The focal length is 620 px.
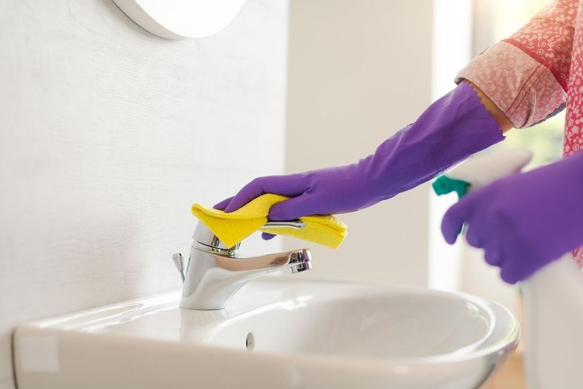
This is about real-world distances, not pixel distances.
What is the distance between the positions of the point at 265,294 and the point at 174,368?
0.39 metres

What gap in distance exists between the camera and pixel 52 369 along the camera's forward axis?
54 centimetres

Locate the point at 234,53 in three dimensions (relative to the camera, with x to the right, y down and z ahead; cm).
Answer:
(-9, -22, 98)

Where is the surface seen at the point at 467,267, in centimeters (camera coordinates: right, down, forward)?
(82, 34, 289)

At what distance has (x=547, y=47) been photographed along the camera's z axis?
30.5 inches

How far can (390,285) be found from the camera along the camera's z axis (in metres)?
0.95

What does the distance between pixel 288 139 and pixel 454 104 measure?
1399 millimetres

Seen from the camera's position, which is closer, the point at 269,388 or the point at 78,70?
the point at 269,388

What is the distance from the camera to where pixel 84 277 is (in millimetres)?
665

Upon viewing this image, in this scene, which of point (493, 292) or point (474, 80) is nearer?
point (474, 80)

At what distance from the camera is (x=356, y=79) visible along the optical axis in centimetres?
206

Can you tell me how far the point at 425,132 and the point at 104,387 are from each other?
1.58 ft

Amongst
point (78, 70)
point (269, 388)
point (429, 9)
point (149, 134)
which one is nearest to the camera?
point (269, 388)

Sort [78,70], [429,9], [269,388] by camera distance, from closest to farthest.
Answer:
[269,388]
[78,70]
[429,9]

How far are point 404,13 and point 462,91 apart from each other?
131 centimetres

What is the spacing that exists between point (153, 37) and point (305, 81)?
1394 millimetres

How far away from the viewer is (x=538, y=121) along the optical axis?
0.84m

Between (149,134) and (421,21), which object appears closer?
(149,134)

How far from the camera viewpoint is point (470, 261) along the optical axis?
2877mm

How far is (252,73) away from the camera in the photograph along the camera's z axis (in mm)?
1046

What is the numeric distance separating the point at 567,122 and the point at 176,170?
502 mm

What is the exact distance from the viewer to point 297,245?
203 cm

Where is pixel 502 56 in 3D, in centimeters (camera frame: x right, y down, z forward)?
(27, -17, 78)
